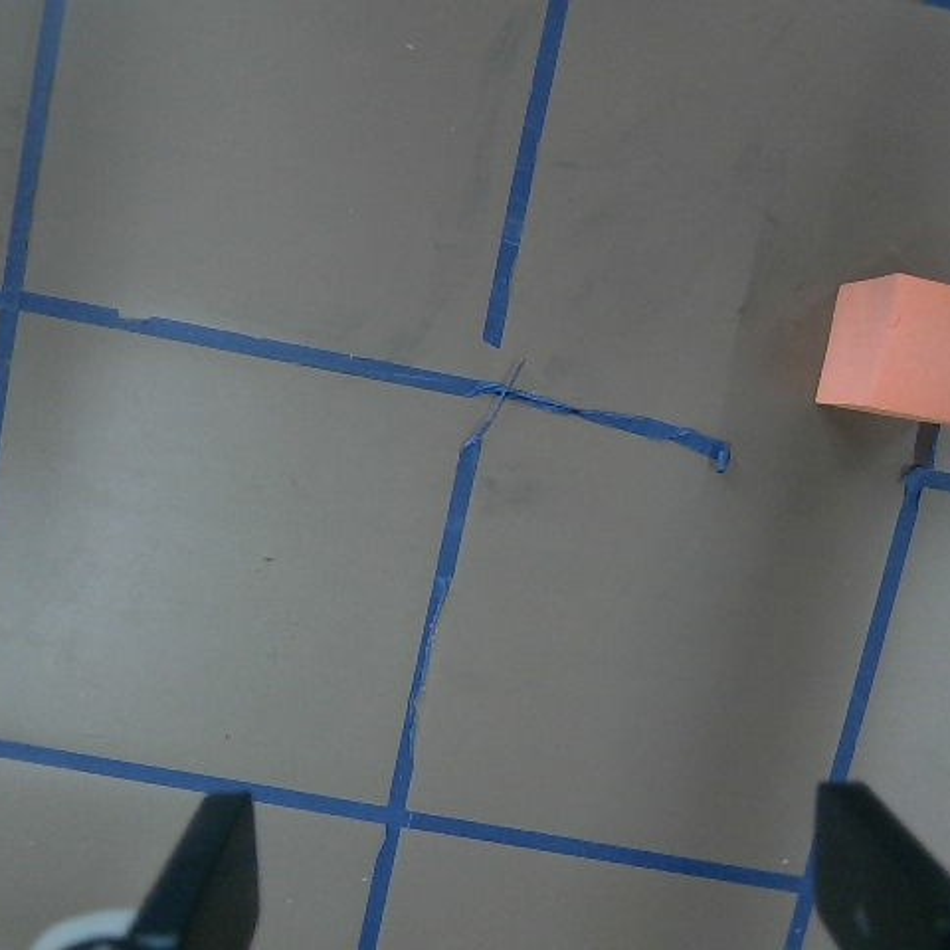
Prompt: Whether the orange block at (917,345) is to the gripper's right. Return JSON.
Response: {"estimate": true}

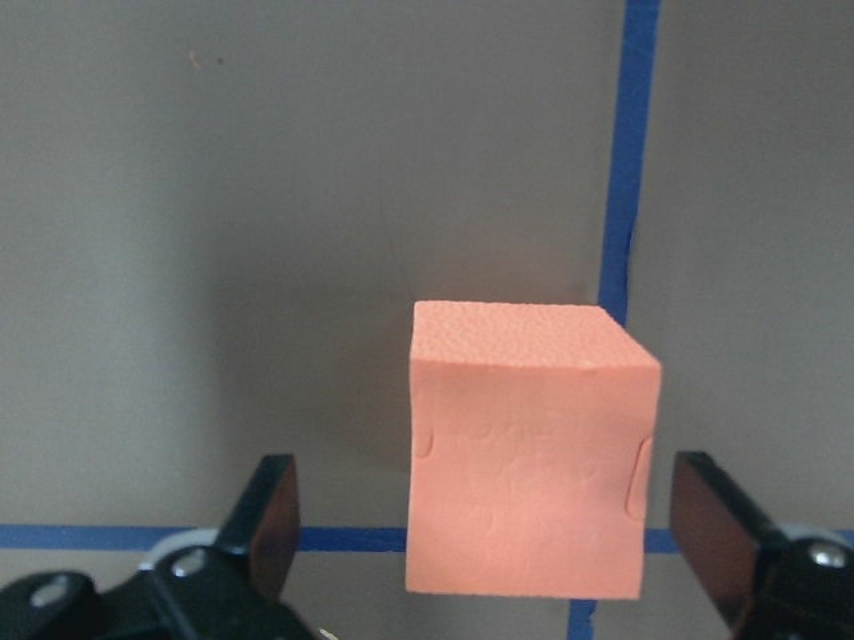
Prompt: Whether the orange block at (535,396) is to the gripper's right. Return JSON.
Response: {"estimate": true}

